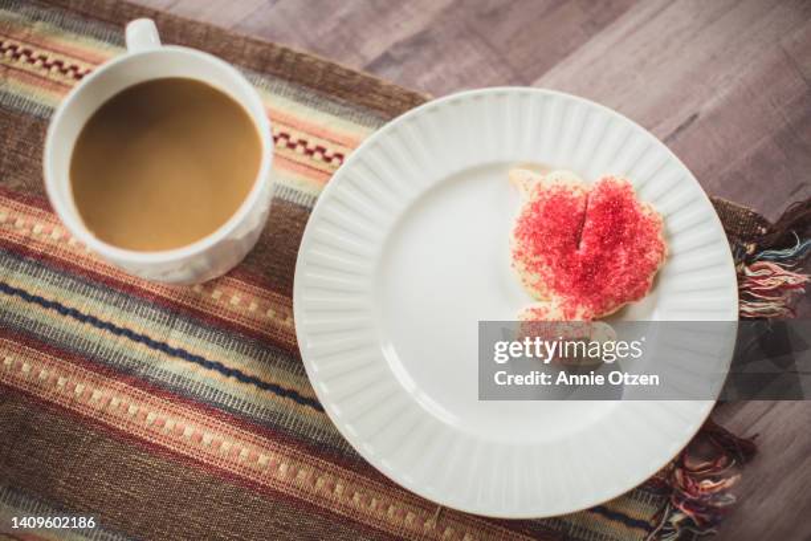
Measured point to point, the white plate at (x=457, y=276) and the coffee in mug at (x=163, y=165) are 5.5 inches apart.
From the viewpoint of this photo, the coffee in mug at (x=163, y=165) is 16.5 inches away.
From the white ceramic mug at (x=118, y=80) to the red sprinkle topping at (x=589, y=247) it is 8.5 inches.
The actual distance between the spot at pixel (x=696, y=357) and the spot at pixel (x=510, y=259) is close to 3.7 inches.
By my estimate, the white plate is 17.7 inches from the camera.
The spot at pixel (x=227, y=16) is at a depth of 19.8 inches.
Measured point to point, the spot at pixel (x=227, y=16) and the spot at pixel (x=217, y=348) are 6.8 inches apart.
